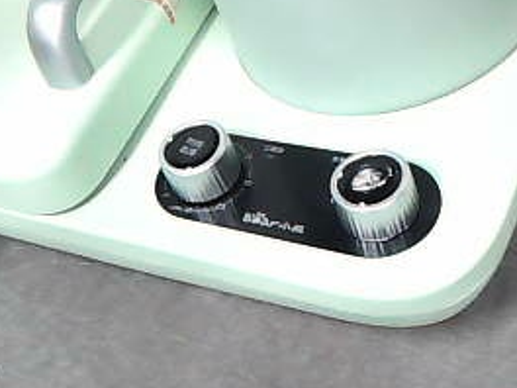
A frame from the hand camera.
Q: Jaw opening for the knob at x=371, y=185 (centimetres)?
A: 3.4 cm
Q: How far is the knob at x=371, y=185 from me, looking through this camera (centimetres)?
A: 35.5 cm
